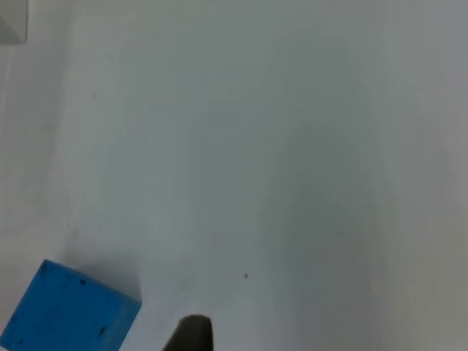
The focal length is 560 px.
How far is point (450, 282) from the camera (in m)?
0.334
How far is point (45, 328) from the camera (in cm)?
29.6
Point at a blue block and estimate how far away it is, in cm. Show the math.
Pixel: (70, 321)
Edge pixels: (21, 300), (117, 349)
Size in pixels = √((117 − 21)² + (349 − 300)²) = 108 px
True size ≈ 6.2 cm
Depth = focal length × true size ÷ size in pixels = 560 × 6.2 ÷ 108 = 32.1 cm
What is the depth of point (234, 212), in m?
0.356
